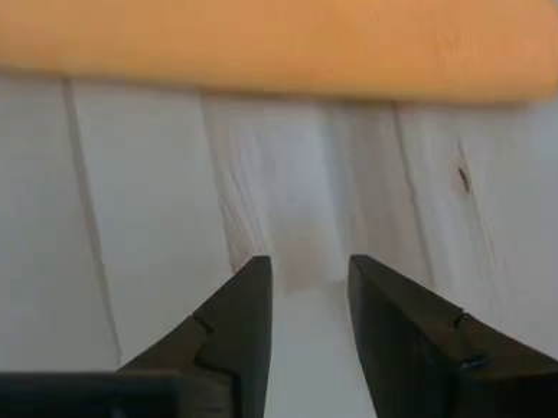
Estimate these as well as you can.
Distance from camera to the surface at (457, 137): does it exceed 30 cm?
no
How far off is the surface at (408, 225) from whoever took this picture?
That's 18.8 cm.
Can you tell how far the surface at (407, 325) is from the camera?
Its depth is about 7.4 cm.
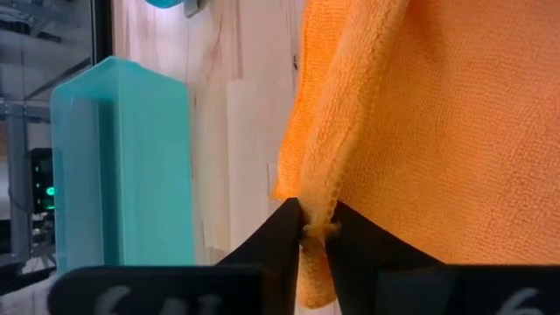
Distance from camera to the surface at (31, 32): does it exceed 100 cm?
yes
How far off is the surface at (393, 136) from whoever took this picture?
That's 14.3 cm.
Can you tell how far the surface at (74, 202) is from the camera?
Its depth is about 34.7 cm.
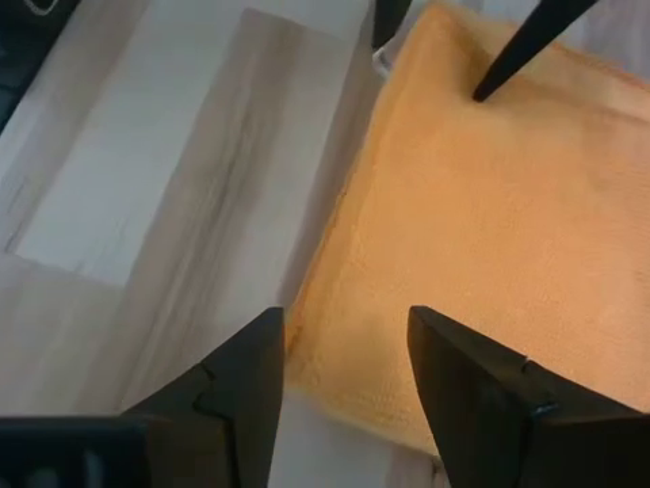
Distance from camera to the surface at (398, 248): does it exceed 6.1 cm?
yes
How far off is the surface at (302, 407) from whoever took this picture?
That's 12.3 cm.
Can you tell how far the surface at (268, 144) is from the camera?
Its depth is about 14.6 cm.
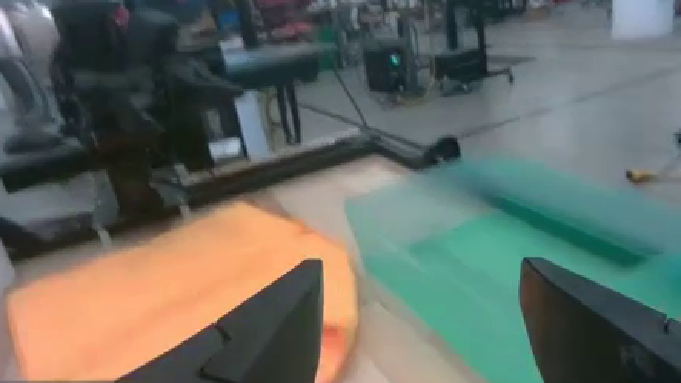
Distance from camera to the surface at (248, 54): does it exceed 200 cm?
no
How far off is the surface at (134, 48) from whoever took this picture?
That's 56.3 cm.
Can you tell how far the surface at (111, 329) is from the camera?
Its depth is about 45.9 cm.
